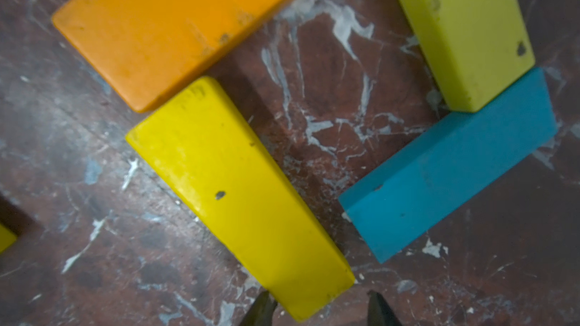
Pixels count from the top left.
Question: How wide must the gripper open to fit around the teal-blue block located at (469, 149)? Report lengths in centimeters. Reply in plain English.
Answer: The real-world width of the teal-blue block located at (469, 149) is close to 3.2 cm.

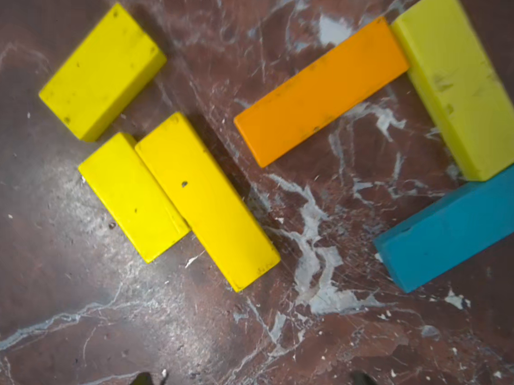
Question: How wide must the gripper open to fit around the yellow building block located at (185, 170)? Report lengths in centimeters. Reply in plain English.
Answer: The real-world width of the yellow building block located at (185, 170) is close to 3.0 cm.

